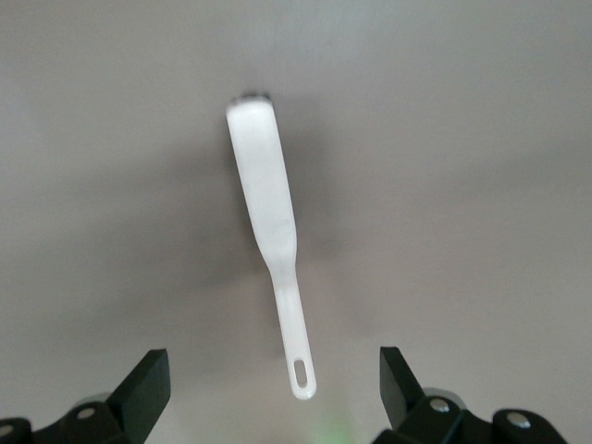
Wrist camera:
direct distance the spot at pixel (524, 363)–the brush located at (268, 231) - 38.5 cm.
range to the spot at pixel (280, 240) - 33.2 cm.
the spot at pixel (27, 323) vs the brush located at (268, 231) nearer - The brush located at (268, 231).
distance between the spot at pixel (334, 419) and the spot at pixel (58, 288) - 37.5 cm.
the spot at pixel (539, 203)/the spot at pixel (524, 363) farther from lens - The spot at pixel (524, 363).
